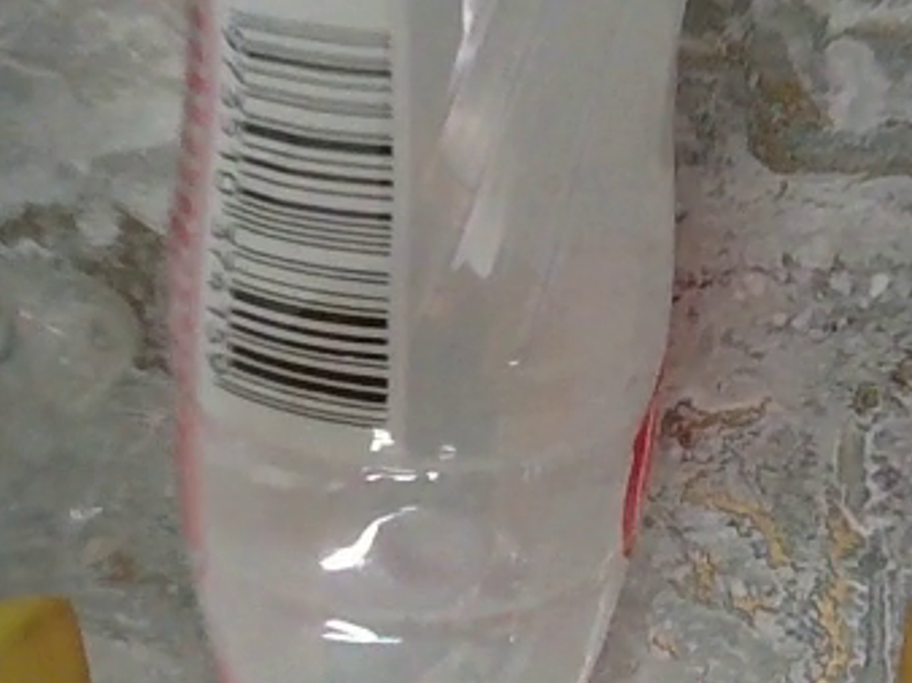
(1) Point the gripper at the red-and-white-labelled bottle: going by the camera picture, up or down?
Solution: Up.
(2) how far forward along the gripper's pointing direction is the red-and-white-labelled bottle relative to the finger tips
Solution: 0.013 meters.
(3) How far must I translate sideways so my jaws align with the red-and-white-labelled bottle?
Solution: Left by 0.006 meters.
